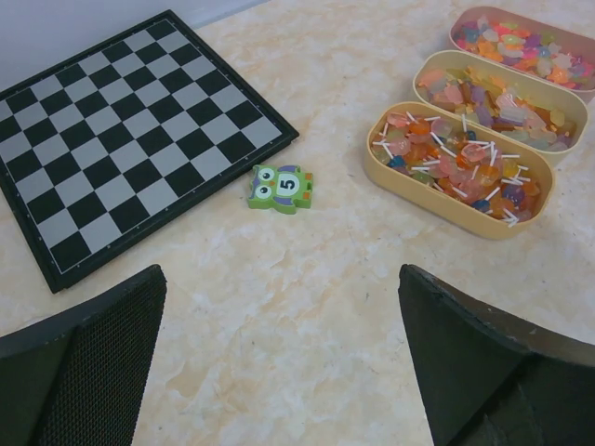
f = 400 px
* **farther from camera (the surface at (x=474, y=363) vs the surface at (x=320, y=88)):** surface at (x=320, y=88)
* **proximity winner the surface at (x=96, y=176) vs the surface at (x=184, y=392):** surface at (x=184, y=392)
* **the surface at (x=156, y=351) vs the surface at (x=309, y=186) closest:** surface at (x=156, y=351)
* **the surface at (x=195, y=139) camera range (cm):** 47.5
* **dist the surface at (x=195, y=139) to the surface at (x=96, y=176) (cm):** 12.2
